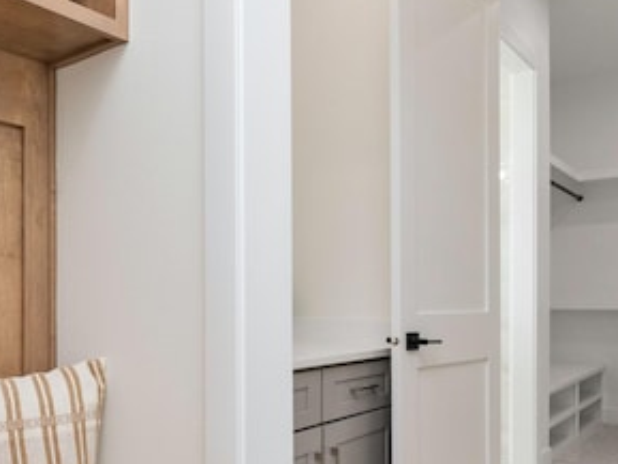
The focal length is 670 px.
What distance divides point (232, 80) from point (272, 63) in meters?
0.12

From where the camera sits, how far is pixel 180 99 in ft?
4.55

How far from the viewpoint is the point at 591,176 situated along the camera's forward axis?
5.24 metres

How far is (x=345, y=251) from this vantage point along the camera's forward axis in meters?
2.64

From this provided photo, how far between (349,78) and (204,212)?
60.0 inches

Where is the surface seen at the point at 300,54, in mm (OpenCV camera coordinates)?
(-55, -711, 2830)

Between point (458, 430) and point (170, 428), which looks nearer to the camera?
point (170, 428)

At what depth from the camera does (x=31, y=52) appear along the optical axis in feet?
5.04

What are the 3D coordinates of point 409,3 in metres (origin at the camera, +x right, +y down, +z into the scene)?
(0.30, -0.73, 2.34)

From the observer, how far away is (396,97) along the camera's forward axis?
89.4 inches

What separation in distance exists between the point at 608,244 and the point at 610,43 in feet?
4.69

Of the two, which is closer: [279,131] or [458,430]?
[279,131]

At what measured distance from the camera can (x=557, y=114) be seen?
5.66 meters

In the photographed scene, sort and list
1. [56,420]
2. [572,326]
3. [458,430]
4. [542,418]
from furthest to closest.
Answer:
[572,326], [542,418], [458,430], [56,420]

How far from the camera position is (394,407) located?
2.17 m

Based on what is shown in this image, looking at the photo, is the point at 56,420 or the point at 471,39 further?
the point at 471,39

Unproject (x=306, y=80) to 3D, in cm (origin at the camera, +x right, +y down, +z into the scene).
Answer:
(-3, -60, 280)

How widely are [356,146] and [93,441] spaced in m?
1.63

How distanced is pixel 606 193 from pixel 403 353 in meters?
3.84

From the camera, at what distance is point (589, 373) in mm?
4914

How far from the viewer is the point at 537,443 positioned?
3.64 metres

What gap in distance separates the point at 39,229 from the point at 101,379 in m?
0.41

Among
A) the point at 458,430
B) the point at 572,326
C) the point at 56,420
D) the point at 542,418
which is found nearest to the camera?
the point at 56,420
